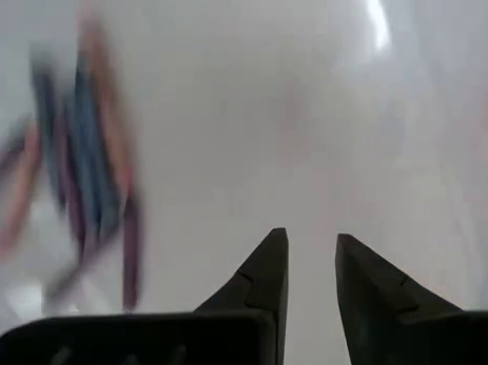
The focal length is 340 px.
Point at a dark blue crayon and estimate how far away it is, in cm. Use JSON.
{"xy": [41, 72], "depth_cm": 18.6}
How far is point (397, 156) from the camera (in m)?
0.190
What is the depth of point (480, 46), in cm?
16.4
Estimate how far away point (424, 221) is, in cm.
20.0
